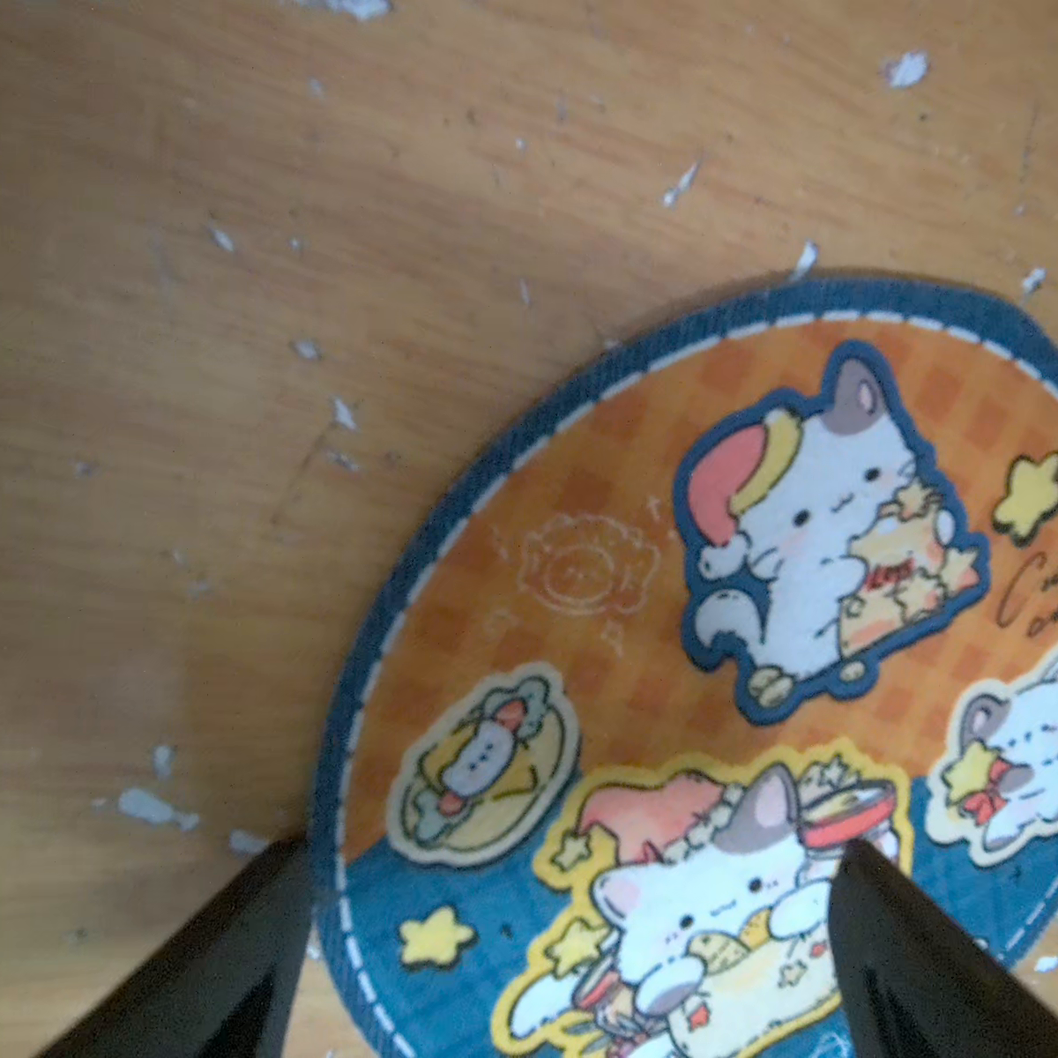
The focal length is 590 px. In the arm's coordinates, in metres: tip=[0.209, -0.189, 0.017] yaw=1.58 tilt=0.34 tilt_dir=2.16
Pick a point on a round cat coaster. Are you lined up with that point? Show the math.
Round cat coaster: at (745, 641)
Where the gripper would land: (534, 834)
Gap right in the picture ≈ 0.037 m
Gap up in the picture ≈ 0.029 m
Picture right, in the arm's axes = (cos(yaw), sin(yaw)) = (cos(1.58), sin(1.58)) = (-0.009, 1.000)
Picture up, in the arm's axes = (-sin(yaw), cos(yaw)) = (-1.000, -0.009)
Move = gap right · picture right + gap up · picture up = 0.037 · (-0.009, 1.000) + 0.029 · (-1.000, -0.009) = (-0.029, 0.037) m
Goal = tip + move = (0.209, -0.189) + (-0.029, 0.037) = (0.180, -0.152) m
Distance to move = √((-0.029)² + 0.037²) = 0.047 m
Lined up (within 0.02 m)? 0.047 ≥ 0.02, so no
